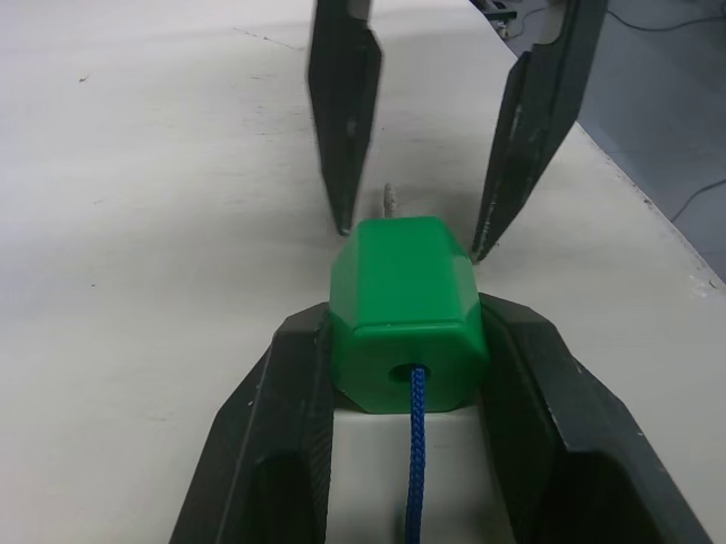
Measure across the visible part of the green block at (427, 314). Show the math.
Actual size ≈ 2.8 cm
Edges: (332, 318), (481, 312)
Size in the image = √((481 - 332)² + (318 - 312)²) = 149 px
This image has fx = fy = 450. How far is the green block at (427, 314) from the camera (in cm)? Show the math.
Depth = focal length · actual size / size in the image = 450 · 2.8 / 149 = 8.5 cm
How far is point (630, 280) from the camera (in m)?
0.113
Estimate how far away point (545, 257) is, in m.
0.119
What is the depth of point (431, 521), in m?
0.078
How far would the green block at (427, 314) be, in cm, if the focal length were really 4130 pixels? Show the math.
Depth = focal length · actual size / size in the image = 4130 · 2.8 / 149 = 77.6 cm
